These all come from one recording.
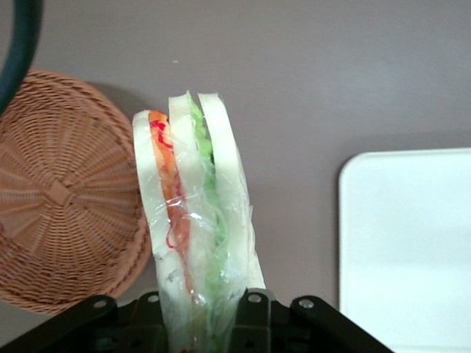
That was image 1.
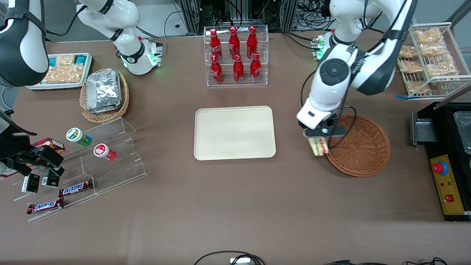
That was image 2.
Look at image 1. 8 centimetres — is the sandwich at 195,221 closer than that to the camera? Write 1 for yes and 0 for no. 0
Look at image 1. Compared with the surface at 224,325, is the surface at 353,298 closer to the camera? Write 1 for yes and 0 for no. 0
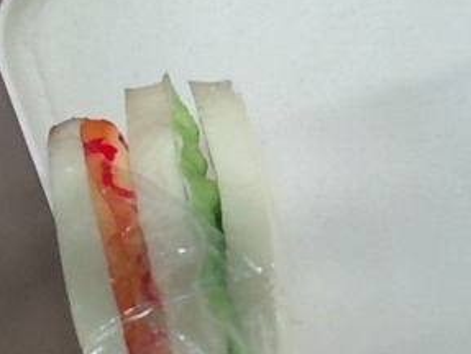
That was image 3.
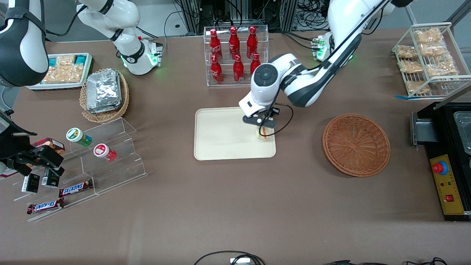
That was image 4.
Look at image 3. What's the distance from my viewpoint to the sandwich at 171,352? 13.1 centimetres
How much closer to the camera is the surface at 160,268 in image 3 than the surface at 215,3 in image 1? 20.7 centimetres
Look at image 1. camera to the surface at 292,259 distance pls 37.8 centimetres
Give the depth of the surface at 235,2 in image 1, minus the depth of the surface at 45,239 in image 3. 6.5 centimetres
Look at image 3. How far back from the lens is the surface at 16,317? 28.5 centimetres
